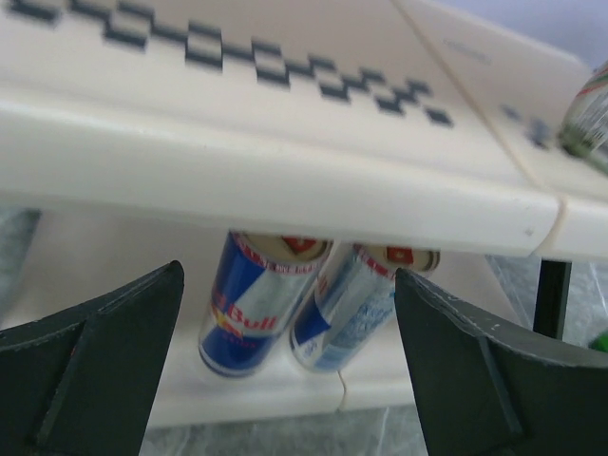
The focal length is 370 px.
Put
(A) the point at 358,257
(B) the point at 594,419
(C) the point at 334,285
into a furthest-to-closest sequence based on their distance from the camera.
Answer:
(C) the point at 334,285 → (A) the point at 358,257 → (B) the point at 594,419

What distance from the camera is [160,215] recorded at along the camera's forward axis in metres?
0.100

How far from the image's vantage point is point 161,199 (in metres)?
0.097

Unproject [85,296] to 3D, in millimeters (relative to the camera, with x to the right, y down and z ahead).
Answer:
(-155, 48, 264)

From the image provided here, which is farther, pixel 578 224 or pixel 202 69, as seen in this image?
pixel 578 224

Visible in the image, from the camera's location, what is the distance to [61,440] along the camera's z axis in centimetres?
7.7

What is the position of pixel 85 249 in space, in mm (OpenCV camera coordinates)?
(-170, 15, 289)

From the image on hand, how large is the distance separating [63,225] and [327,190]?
0.899 ft

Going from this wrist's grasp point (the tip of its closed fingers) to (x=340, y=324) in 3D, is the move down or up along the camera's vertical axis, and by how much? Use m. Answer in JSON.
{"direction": "down", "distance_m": 0.041}

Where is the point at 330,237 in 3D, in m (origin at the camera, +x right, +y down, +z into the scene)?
(0.009, 0.002, 0.119)

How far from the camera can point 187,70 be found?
117mm

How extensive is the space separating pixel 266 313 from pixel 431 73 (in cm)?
15.4

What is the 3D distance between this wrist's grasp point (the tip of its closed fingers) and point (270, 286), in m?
0.036

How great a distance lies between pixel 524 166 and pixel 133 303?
158 mm

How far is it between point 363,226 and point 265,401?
0.641ft

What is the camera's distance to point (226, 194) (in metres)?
0.100

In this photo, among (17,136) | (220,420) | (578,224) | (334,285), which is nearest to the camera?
(17,136)

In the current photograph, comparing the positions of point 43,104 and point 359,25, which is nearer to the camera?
point 43,104

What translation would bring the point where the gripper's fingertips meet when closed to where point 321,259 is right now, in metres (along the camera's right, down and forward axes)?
(0.015, -0.003, 0.037)

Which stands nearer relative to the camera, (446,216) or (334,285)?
(446,216)

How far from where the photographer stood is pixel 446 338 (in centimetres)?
9.6

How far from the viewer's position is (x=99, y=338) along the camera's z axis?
8.9 centimetres

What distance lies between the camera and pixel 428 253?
21.0 centimetres

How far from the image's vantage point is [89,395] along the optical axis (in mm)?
85

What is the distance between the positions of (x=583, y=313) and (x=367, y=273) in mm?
457

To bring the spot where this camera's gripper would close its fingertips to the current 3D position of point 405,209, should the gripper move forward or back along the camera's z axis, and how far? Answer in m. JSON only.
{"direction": "back", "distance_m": 0.031}

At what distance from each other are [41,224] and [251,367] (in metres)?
0.201
